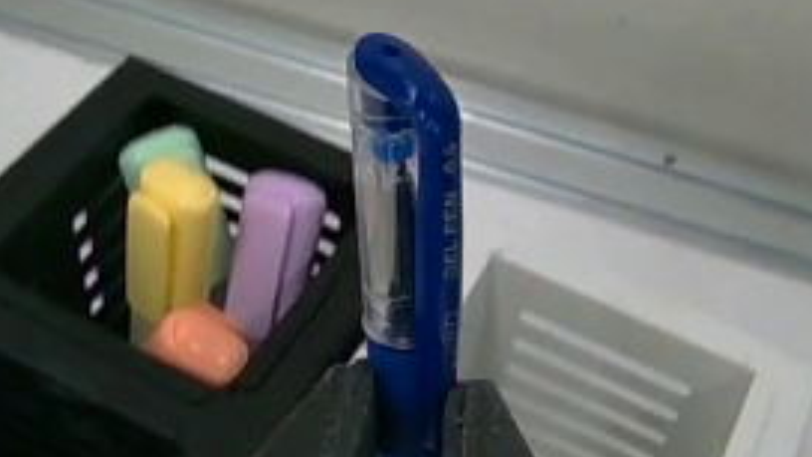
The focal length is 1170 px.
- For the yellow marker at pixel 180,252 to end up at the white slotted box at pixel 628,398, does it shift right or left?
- Right
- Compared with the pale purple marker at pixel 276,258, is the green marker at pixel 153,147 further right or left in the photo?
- Left
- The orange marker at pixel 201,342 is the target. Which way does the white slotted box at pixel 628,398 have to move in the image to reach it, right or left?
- Left
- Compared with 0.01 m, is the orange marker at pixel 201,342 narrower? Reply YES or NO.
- NO
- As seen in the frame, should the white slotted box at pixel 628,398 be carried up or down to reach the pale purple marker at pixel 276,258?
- Up
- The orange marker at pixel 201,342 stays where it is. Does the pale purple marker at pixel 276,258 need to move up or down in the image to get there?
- Down
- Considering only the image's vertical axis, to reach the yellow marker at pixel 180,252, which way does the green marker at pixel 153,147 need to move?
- Down
